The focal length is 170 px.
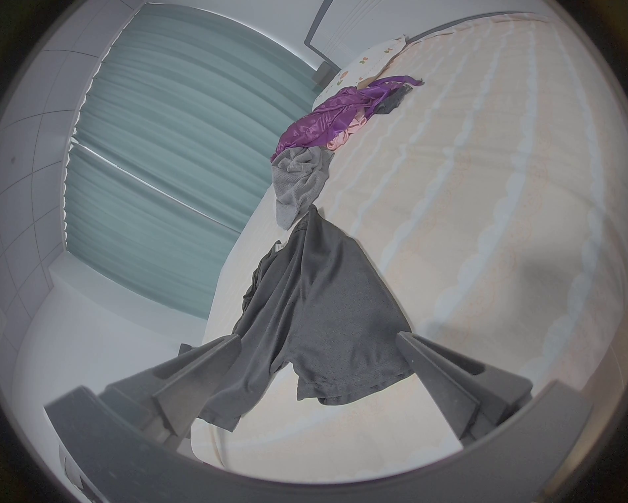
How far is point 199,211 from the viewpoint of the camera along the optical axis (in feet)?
4.786

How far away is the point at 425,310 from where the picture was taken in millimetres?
115

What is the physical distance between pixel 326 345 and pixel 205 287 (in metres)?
2.293

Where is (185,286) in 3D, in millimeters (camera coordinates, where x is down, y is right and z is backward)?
(448, -1651, -1866)

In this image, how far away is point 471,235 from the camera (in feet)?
0.343

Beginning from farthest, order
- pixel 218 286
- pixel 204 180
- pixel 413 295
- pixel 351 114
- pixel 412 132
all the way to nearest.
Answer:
pixel 204 180, pixel 218 286, pixel 351 114, pixel 412 132, pixel 413 295

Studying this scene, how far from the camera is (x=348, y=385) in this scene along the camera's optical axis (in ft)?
0.419

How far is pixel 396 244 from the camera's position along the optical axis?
0.538 feet

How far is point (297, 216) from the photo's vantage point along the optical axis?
1.327 ft

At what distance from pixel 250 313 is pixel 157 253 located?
205.9 cm

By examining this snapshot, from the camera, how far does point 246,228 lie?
1.145 metres

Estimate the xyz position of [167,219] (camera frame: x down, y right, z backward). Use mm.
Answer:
(-332, -1496, -1399)

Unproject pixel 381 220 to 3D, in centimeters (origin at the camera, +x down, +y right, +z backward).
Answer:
(-3.7, 8.0, -19.4)

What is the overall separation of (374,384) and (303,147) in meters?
0.490

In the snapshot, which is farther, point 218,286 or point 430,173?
point 218,286

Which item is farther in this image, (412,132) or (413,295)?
(412,132)

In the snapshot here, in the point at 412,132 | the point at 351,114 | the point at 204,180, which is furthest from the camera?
the point at 204,180

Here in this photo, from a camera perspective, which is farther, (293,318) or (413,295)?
(293,318)

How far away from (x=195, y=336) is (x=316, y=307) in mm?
2709

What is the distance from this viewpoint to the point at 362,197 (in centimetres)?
24.1

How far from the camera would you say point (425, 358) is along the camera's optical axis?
0.060 m

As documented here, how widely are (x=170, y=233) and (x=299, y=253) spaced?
192.6cm

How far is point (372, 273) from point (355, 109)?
1.403 feet
